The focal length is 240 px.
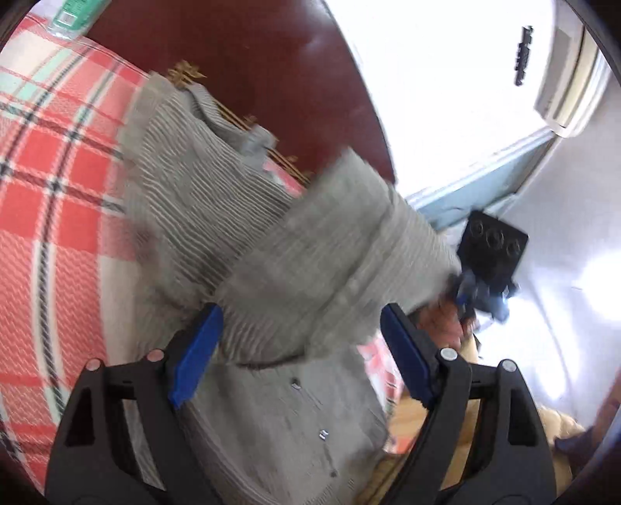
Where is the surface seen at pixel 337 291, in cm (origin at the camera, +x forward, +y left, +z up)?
(13.4, -1.9, -2.3)

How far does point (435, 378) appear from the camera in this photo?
0.062 meters

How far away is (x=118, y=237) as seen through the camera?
0.407ft

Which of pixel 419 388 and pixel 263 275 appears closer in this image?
pixel 419 388

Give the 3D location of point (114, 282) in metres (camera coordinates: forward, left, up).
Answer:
(0.110, 0.114, -0.019)

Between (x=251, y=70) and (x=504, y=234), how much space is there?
36.4 centimetres

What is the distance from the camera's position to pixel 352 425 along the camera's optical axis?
26.1cm

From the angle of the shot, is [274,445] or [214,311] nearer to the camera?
[214,311]

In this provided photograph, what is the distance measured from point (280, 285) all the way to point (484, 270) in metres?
0.179

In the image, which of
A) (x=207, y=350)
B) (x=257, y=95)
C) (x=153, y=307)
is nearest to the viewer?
(x=207, y=350)

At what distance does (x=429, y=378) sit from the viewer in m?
0.062

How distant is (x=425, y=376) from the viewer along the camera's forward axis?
0.064 meters

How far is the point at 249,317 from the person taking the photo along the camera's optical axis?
131mm

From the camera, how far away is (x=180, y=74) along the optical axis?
0.227 metres

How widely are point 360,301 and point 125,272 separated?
0.147 m

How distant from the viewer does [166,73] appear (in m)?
0.215

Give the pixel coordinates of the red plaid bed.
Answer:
[50, 202]

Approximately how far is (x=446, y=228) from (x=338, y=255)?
5.567ft
